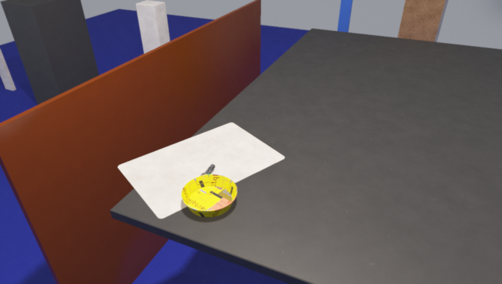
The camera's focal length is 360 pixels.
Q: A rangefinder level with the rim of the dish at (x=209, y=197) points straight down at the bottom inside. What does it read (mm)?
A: 30
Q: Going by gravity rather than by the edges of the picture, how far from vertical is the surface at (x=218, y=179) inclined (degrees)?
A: 23
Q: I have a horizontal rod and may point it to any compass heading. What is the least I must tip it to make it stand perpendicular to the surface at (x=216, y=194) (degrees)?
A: 90
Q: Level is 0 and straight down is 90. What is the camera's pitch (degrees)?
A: 33
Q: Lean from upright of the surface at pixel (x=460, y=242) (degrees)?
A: 90
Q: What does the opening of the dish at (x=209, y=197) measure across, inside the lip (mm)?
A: 137
